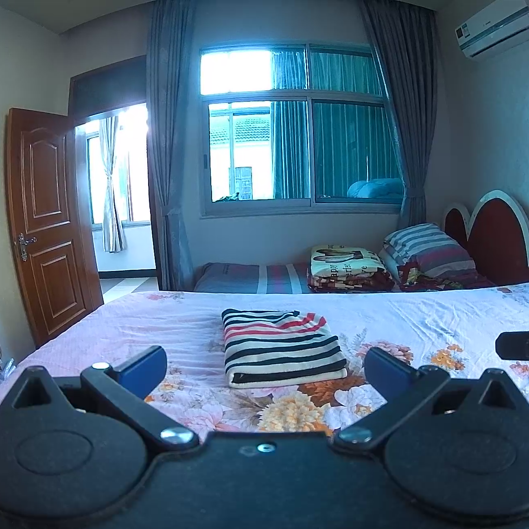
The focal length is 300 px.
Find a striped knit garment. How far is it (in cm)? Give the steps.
Pixel: (271, 348)
Edge pixels: (225, 349), (337, 342)
Apparent size = sqrt((337 - 225)^2 + (349 - 342)^2) = 112 px
Real size ≈ 19.8 cm
Distance = focal length * real size / apparent size = 300 * 19.8 / 112 = 53.0 cm
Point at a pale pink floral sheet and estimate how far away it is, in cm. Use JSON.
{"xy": [452, 331], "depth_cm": 62.9}
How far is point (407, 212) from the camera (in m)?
2.180
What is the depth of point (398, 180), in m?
2.315
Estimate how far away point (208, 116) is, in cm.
209.3
